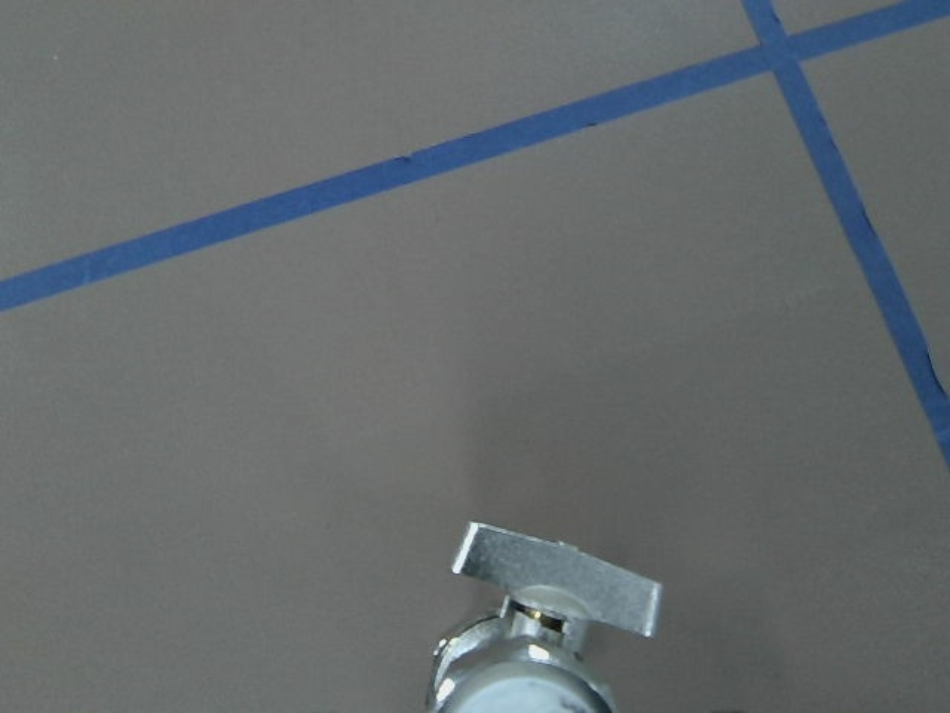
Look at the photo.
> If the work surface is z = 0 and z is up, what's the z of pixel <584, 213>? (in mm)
Around 0 millimetres.
